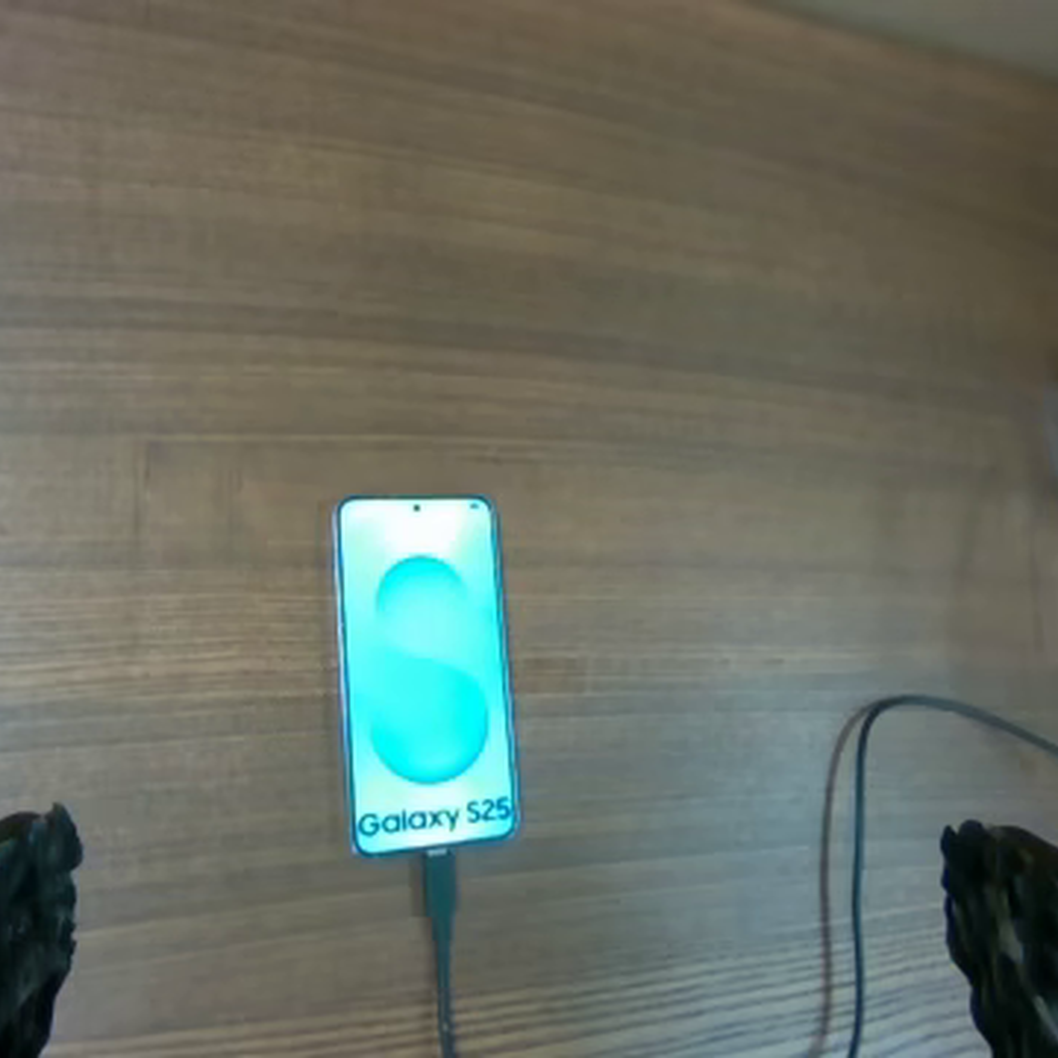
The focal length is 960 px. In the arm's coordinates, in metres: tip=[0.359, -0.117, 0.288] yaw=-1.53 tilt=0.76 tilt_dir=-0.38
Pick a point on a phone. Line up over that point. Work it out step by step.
Phone: at (430, 777)
Going straight down, the gripper lands at: (246, 777)
Offset right in the picture ≈ 0.072 m
Offset up in the picture ≈ -0.001 m
Picture right, in the arm's axes = (cos(yaw), sin(yaw)) = (cos(-1.53), sin(-1.53)) = (0.041, -0.999)
Picture up, in the arm's axes = (-sin(yaw), cos(yaw)) = (0.999, 0.041)
Move = offset right · picture right + offset up · picture up = 0.072 · (0.041, -0.999) + (-0.001) · (0.999, 0.041) = (0.002, -0.072) m
Target = tip + move = (0.359, -0.117) + (0.002, -0.072) = (0.361, -0.189) m
Distance to move = √(0.002² + (-0.072)²) = 0.072 m
Lined up to begin with (within 0.02 m)? 0.072 ≥ 0.02, so no
